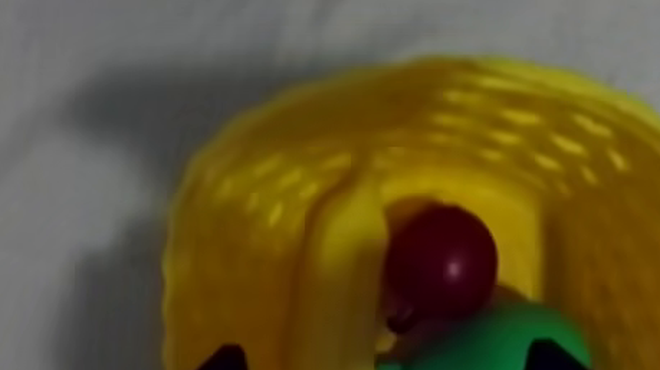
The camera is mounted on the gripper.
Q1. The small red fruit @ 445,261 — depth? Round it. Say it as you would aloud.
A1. twenty-three centimetres

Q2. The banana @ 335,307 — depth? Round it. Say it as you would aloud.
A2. twenty-three centimetres

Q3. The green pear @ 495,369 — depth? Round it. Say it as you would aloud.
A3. twenty-one centimetres

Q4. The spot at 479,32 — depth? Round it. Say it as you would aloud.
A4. thirty centimetres

